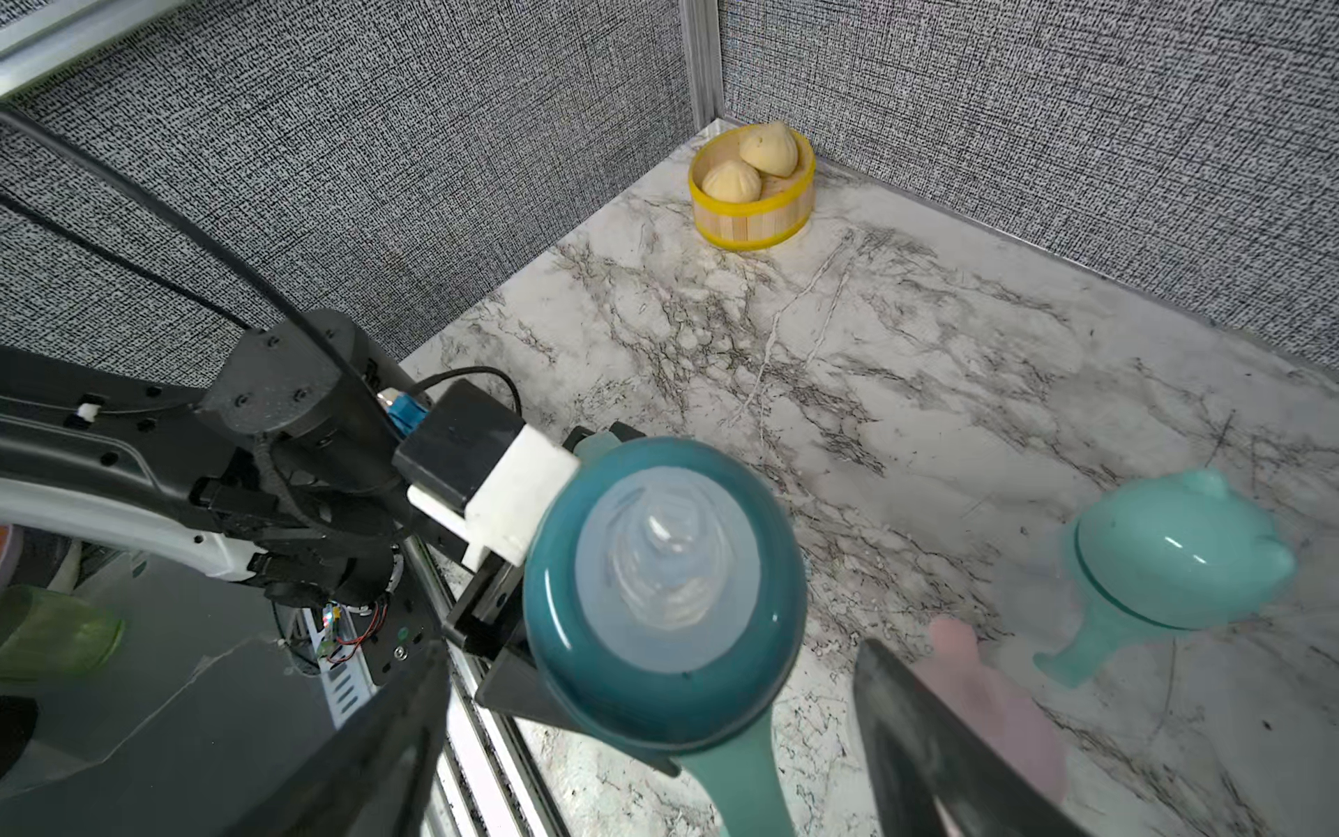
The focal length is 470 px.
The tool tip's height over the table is 13 in.
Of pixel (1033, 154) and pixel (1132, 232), pixel (1132, 232) is lower.
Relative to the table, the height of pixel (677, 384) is 0 in.
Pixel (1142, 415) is 0 in above the table.
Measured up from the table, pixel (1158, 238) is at 2 in.
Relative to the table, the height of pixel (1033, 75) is 6 in.
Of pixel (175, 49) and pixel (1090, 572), pixel (1090, 572) is lower.
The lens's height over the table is 18 in.
